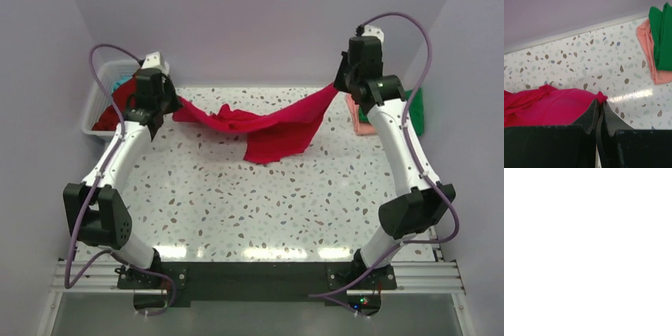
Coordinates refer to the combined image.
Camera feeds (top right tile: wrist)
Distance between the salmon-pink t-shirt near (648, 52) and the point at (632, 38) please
Approx. 7.9 cm.
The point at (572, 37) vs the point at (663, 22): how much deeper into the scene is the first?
Approx. 14.0 cm.
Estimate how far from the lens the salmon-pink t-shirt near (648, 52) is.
Approx. 43.3 cm.
